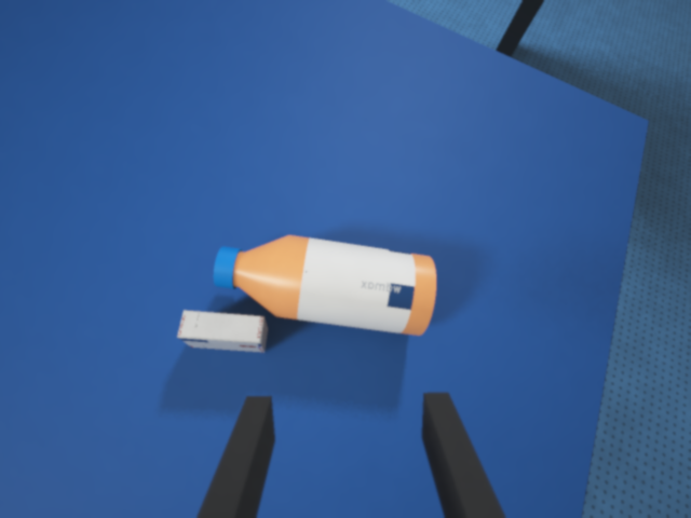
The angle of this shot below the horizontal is 65 degrees.
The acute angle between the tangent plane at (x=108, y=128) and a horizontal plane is 0 degrees.
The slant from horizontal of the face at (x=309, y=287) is 31 degrees.
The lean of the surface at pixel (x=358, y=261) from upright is 77 degrees.
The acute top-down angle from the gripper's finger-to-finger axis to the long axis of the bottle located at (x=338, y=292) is 7 degrees.
